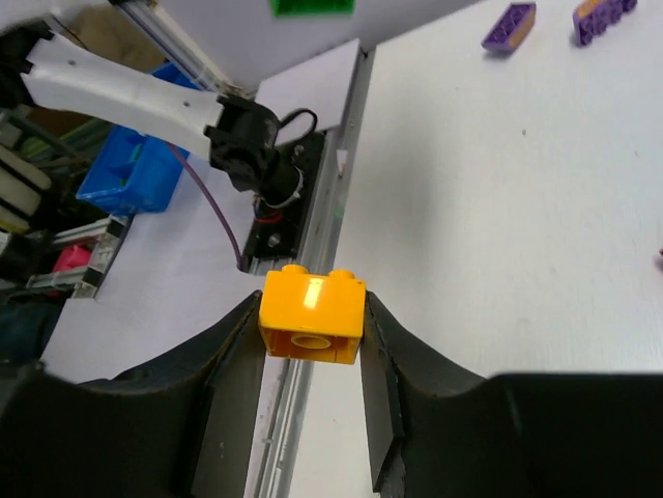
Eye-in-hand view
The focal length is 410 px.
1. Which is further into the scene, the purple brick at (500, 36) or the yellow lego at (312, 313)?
The purple brick.
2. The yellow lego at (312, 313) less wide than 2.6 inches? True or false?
True.
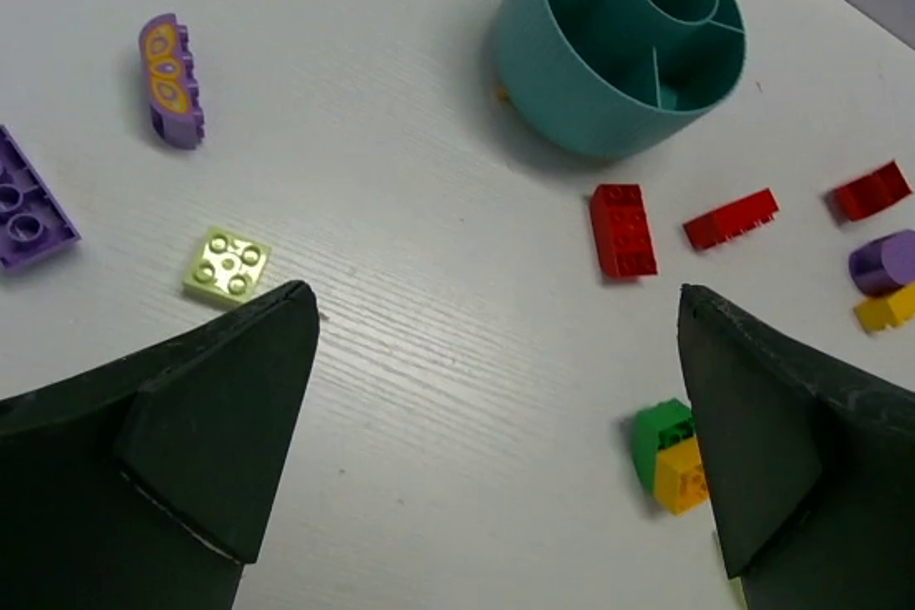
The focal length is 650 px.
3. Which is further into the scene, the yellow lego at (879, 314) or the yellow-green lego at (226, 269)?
The yellow lego.
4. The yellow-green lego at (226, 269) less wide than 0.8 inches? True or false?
False.
